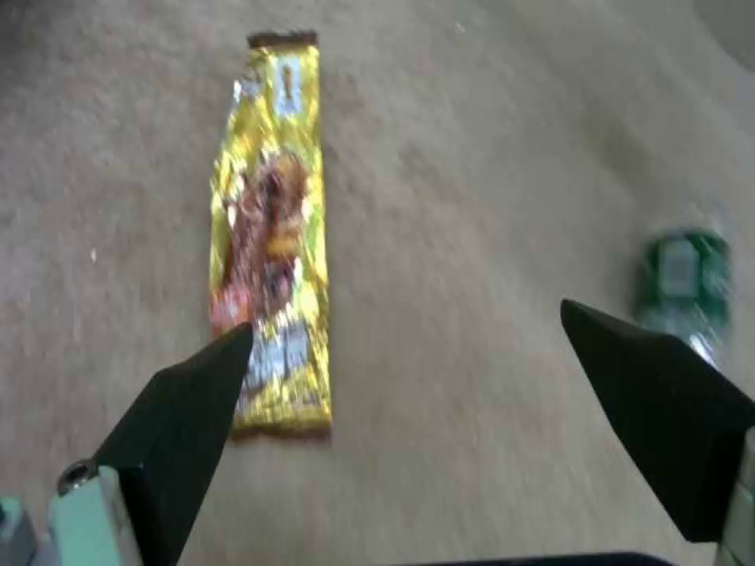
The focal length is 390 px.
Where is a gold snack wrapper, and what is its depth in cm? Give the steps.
Location: (268, 270)
Opposite edges: (211, 235), (324, 231)
Apparent span = sqrt((324 - 211)**2 + (235 - 231)**2) = 113 px
True span ~ 7.0 cm
Distance = focal length * true span / apparent span = 390 * 7.0 / 113 = 24.2 cm
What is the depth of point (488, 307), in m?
0.302
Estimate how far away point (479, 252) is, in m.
0.310
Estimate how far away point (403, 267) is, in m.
0.286
